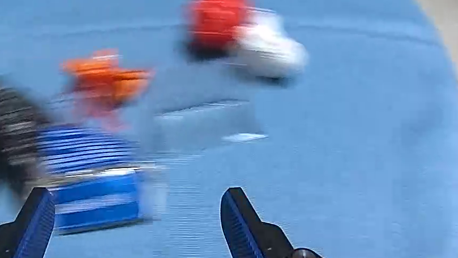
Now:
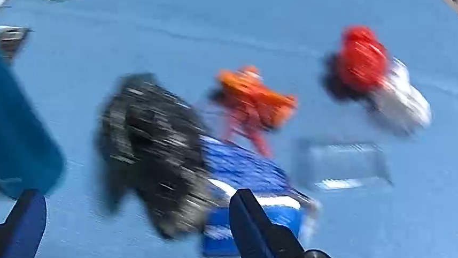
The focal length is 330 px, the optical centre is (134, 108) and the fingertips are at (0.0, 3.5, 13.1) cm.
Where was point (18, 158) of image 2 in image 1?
out of view
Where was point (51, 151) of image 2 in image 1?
out of view
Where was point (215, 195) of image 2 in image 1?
[49, 176]
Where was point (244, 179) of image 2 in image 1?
[79, 157]
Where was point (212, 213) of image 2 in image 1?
[60, 192]
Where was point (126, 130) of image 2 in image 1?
out of view
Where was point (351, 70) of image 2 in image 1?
[199, 30]
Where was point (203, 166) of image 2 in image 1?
[37, 152]
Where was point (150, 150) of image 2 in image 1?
out of view
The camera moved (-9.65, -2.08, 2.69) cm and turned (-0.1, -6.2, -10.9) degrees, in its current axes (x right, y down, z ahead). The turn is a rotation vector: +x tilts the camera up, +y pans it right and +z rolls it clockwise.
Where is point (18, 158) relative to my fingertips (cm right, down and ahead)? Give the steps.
In image 1: out of view, so can't triangulate
Depth by eye ≈ 23.3 cm
Right of the camera ≈ -8.6 cm
Down from the camera ≈ 3.8 cm
Offset = (right, down, depth) - fingertips = (-8.6, 3.8, 23.3) - (0.0, 3.5, 13.1) = (-8.6, 0.3, 10.2) cm
Between the fingers? no
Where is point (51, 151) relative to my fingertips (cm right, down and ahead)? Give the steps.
In image 1: out of view, so can't triangulate
Depth by eye ≈ 26.2 cm
Right of the camera ≈ -6.8 cm
Down from the camera ≈ 3.5 cm
Offset = (right, down, depth) - fingertips = (-6.8, 3.5, 26.2) - (0.0, 3.5, 13.1) = (-6.8, 0.0, 13.1) cm
Between the fingers? no
